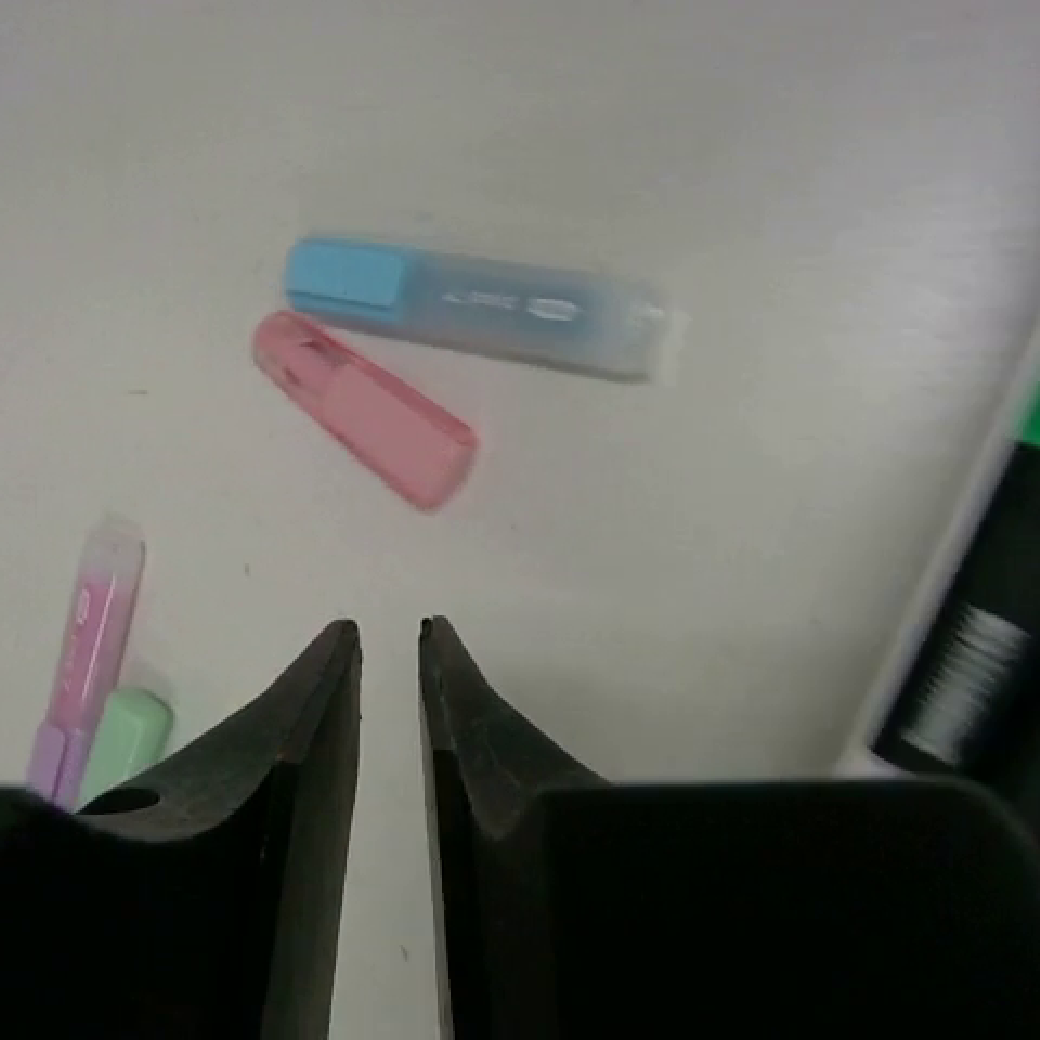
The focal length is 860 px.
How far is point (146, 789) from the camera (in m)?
0.08
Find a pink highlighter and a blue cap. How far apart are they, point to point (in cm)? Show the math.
Pink highlighter: at (384, 421), depth ≈ 24.7 cm
Blue cap: at (336, 276), depth ≈ 25.1 cm
Offset in the image plane ≈ 4.5 cm
Depth offset = 25.1 - 24.7 = 0.4 cm
Total distance = √(offset in the image plane² + depth offset²) = √(4.5² + 0.4²) = 4.5 cm
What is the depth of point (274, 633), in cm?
27.9
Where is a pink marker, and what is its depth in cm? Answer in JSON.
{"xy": [115, 553], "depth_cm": 31.1}
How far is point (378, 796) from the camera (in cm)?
26.0
